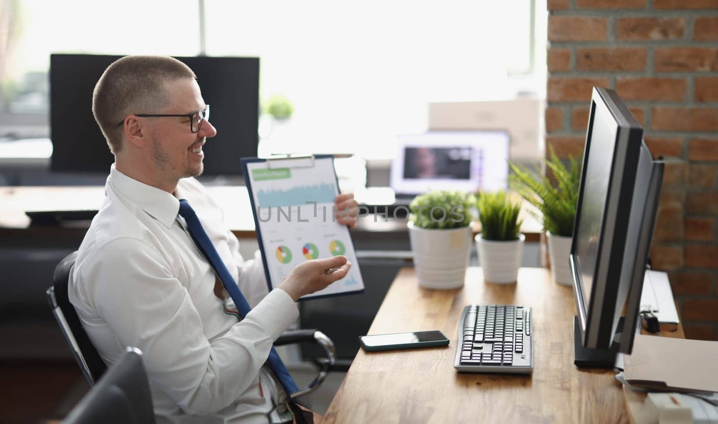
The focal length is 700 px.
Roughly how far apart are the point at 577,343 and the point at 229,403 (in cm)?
71

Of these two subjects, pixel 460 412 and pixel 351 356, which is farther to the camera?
pixel 351 356

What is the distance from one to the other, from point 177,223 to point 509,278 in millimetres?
896

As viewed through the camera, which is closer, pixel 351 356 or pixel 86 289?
pixel 86 289

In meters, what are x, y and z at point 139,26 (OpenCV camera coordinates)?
(-1.45, -1.23, 4.65)

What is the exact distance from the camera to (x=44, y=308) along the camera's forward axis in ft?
9.50

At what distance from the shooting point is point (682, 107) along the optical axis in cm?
201

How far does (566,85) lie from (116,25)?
349cm

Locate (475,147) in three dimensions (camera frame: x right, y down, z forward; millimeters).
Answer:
(469, -259, 2818)

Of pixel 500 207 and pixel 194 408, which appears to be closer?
pixel 194 408

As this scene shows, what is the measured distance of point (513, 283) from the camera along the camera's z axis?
1907mm

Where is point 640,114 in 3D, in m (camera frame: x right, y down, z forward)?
(0.82, -0.29, 2.04)

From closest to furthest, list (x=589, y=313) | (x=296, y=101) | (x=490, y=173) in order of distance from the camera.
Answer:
(x=589, y=313) < (x=490, y=173) < (x=296, y=101)

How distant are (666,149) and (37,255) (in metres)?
2.42

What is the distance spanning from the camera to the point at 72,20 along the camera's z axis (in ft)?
15.3

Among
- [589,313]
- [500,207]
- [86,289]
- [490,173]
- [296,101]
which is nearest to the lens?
[589,313]

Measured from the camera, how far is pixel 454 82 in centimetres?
454

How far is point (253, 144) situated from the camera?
234 centimetres

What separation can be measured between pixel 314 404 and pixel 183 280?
129 cm

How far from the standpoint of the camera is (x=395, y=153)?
282cm

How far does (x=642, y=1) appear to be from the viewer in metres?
1.98

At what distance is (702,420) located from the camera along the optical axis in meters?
1.04

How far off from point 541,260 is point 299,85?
2.76 m
